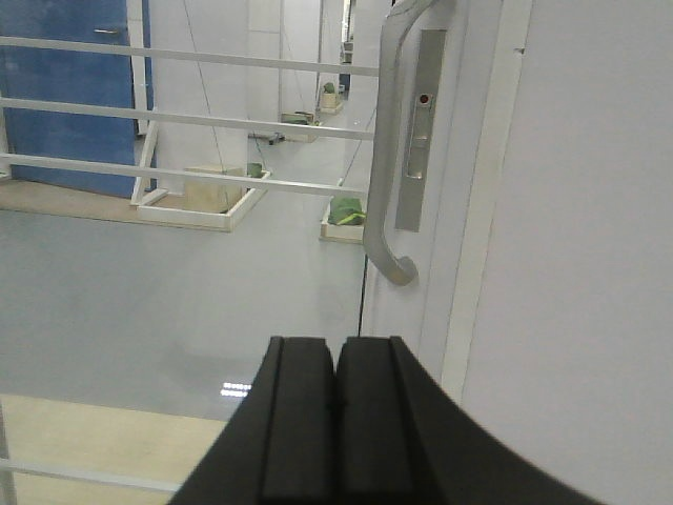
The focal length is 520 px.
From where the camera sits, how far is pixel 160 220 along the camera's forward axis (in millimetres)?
622

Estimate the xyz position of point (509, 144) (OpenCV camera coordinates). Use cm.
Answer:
(18.5, -9.4, 56.5)

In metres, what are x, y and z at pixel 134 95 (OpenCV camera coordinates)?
(-0.223, -0.151, 0.580)

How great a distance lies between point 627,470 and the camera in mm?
673

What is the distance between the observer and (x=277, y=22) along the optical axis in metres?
0.545

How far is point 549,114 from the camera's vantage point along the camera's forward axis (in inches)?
21.67

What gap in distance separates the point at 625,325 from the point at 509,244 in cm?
17.0

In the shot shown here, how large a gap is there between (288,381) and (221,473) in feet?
0.082

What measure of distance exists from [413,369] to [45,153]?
0.635 metres

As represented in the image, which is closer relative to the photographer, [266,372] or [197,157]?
[266,372]

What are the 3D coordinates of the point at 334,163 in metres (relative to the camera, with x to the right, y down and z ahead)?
(-0.003, -0.078, 0.589)

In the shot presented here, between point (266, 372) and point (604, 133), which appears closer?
point (266, 372)

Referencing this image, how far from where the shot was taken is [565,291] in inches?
24.13

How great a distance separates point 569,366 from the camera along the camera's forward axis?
64.1 cm

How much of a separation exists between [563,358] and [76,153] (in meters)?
0.624

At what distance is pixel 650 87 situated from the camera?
533 mm

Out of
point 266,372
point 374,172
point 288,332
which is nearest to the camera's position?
point 266,372

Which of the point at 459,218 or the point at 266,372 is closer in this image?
the point at 266,372

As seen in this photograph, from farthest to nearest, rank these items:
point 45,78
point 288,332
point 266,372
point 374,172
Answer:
point 288,332
point 45,78
point 374,172
point 266,372

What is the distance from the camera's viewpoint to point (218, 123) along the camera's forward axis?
0.577 m

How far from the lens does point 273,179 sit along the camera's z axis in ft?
1.955

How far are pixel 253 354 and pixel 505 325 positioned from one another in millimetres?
319

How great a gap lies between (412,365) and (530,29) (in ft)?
1.674
